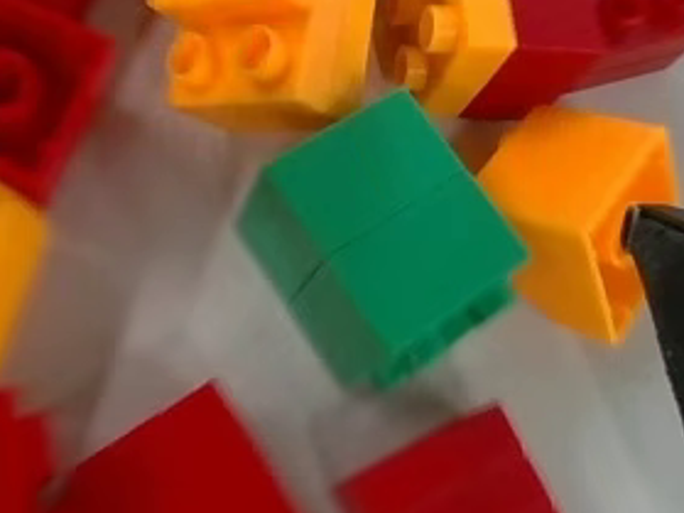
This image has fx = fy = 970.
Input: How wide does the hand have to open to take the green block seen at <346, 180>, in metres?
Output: roughly 0.016 m
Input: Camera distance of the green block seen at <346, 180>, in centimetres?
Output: roughly 14.3 cm
